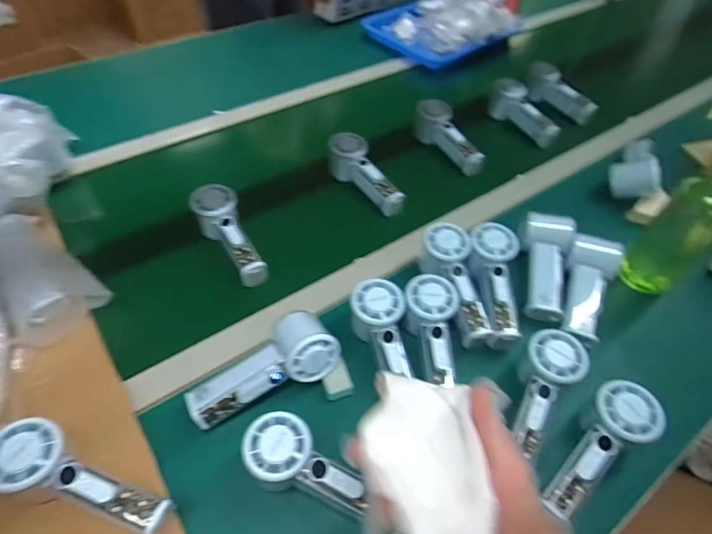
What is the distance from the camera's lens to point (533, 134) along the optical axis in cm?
76.5

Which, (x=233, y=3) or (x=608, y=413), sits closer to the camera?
(x=608, y=413)

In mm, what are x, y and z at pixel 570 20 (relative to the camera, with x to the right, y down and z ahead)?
(553, -636, 1131)

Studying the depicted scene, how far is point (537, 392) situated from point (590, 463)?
2.88 inches

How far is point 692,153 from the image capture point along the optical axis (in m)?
0.688

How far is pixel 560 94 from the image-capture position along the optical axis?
80.0cm

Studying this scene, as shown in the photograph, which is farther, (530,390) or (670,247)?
(670,247)

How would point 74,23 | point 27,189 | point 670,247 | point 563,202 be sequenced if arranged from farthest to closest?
1. point 74,23
2. point 27,189
3. point 563,202
4. point 670,247

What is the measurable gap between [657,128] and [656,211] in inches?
12.51

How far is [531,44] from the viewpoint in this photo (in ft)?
3.863

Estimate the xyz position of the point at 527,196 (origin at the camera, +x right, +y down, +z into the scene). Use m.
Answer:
(0.248, -0.102, 0.637)

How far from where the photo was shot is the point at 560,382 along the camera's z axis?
1.419 ft

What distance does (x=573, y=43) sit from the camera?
3.715ft

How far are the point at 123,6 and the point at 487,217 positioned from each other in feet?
7.914

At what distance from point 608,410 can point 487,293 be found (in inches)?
6.78

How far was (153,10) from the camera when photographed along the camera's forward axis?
2240 mm

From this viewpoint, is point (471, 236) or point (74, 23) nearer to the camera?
point (471, 236)

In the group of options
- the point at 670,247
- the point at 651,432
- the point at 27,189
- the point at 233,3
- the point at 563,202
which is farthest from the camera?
the point at 233,3

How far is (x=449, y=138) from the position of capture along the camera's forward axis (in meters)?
0.709

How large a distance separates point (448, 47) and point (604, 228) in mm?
545

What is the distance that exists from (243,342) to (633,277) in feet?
2.191

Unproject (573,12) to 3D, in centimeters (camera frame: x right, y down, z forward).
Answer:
(55.8, -65.5, 112.6)

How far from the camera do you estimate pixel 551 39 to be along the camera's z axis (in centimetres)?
116.1
